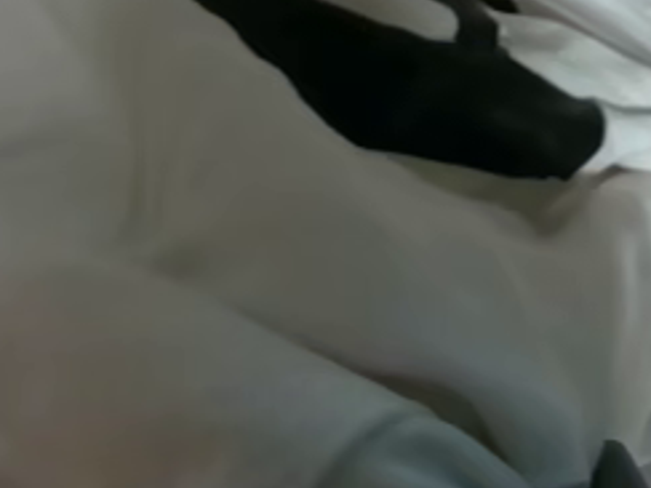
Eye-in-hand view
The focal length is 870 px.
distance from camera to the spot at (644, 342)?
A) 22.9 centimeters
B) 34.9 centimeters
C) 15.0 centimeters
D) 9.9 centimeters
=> A)
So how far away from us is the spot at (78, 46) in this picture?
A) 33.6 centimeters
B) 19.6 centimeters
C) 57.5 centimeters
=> B)
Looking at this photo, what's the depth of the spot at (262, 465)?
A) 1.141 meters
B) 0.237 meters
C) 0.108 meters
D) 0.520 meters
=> C)
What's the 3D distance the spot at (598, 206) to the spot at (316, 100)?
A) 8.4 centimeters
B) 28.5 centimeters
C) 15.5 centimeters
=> A)
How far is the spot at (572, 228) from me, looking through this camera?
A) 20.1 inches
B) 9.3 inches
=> B)
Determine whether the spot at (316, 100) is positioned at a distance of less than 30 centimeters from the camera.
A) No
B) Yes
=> B)
